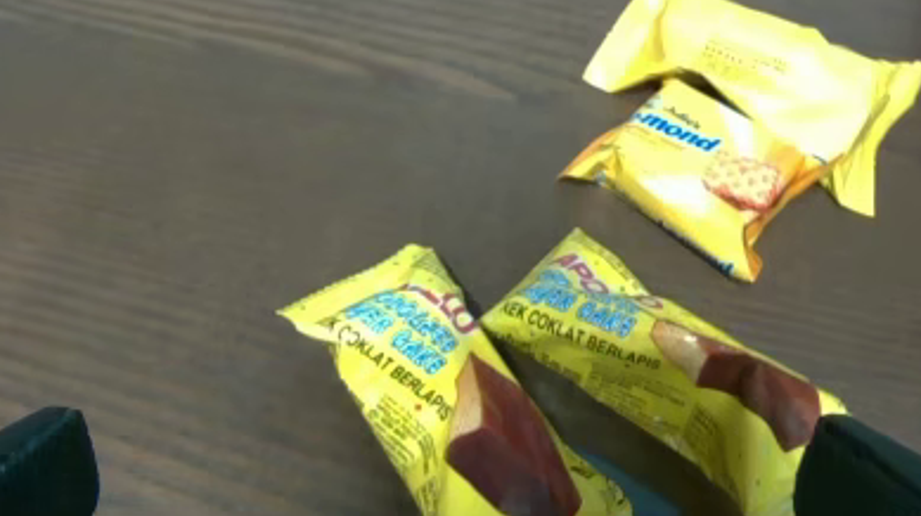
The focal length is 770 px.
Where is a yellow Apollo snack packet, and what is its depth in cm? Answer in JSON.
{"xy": [827, 95], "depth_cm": 27.9}
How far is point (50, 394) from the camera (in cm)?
22.6
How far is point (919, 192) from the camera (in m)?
0.289
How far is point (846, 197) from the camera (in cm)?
28.2
